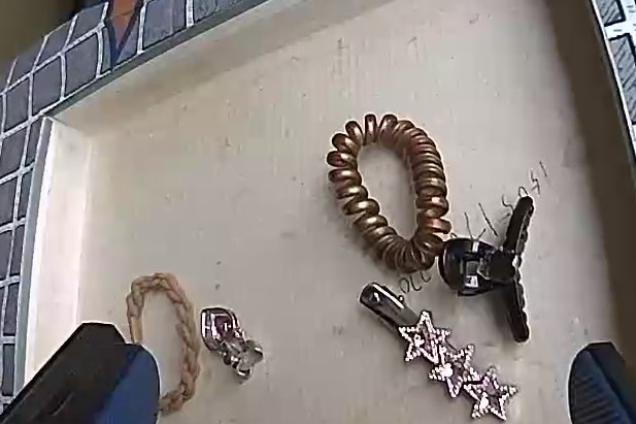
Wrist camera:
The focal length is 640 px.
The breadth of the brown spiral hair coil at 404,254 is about 3.8 centimetres.
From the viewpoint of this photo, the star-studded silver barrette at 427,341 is 19.8 centimetres away.
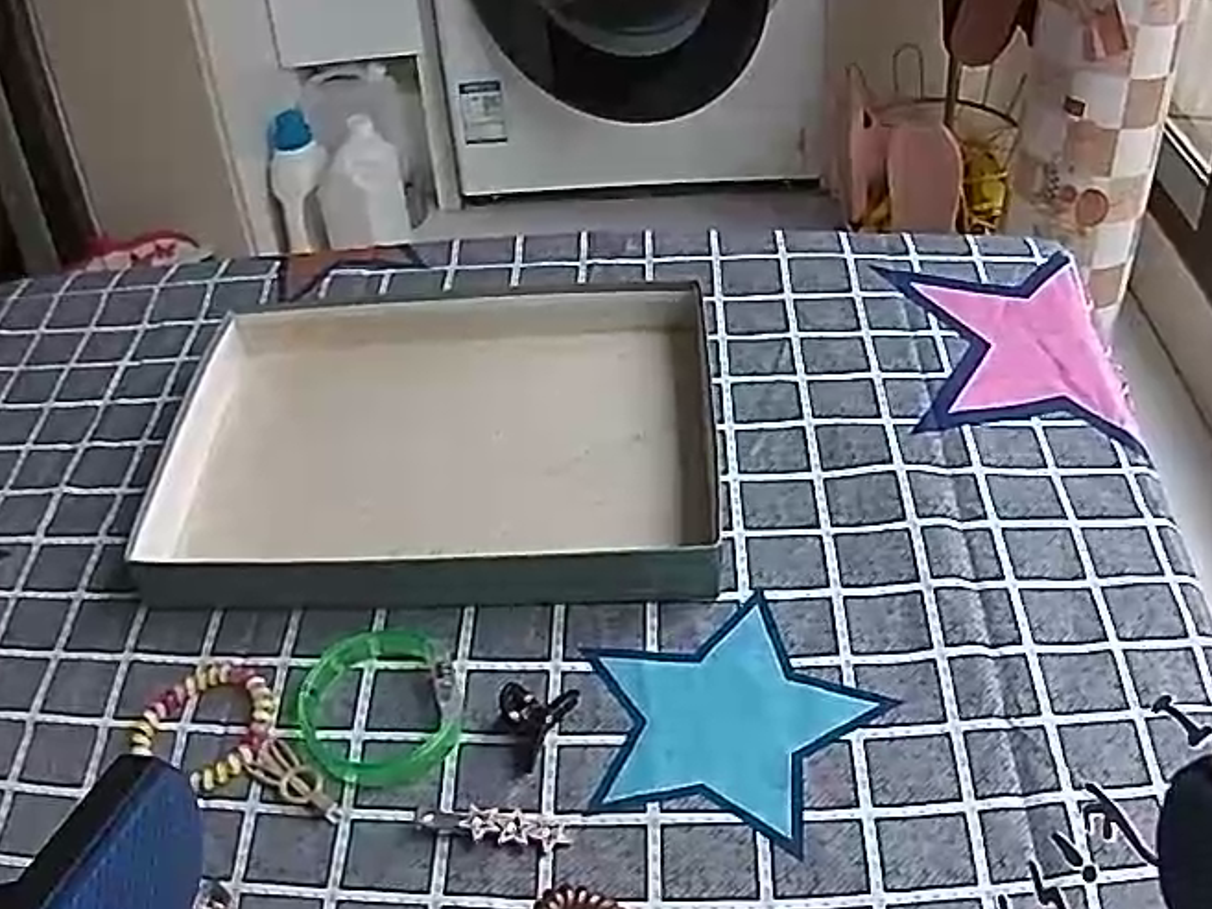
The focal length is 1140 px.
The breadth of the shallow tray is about 30.6 centimetres.
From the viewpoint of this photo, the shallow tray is 60.5 centimetres away.
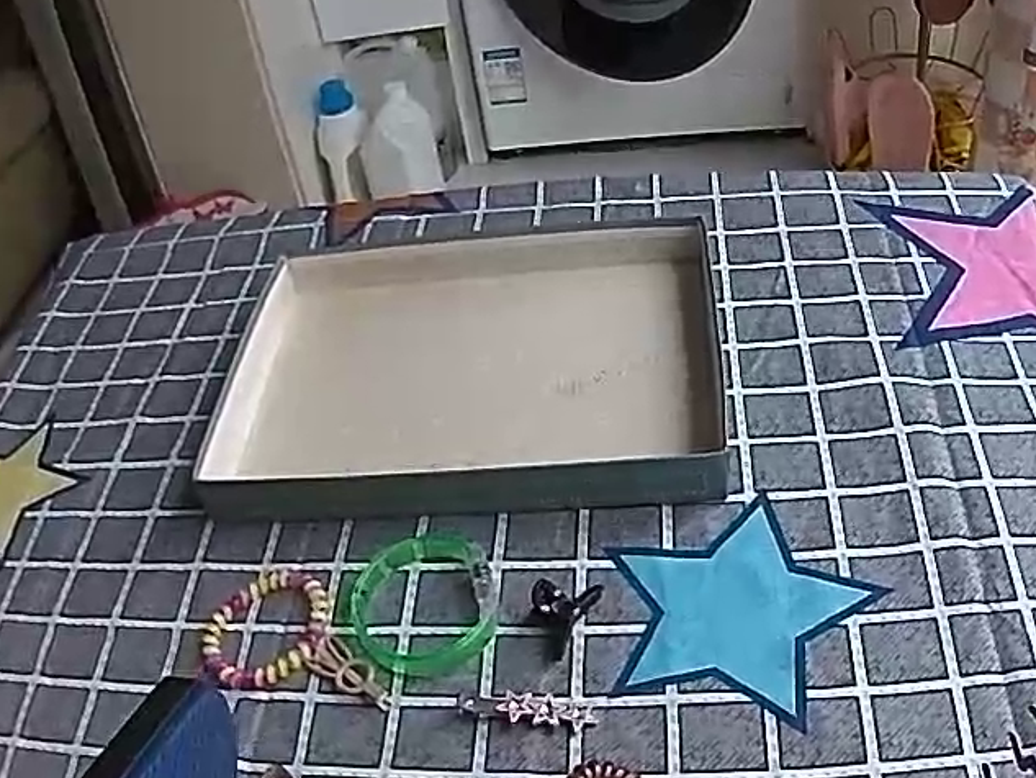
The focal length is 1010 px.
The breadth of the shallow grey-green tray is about 30.5 centimetres.
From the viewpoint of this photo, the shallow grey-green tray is 60.5 centimetres away.
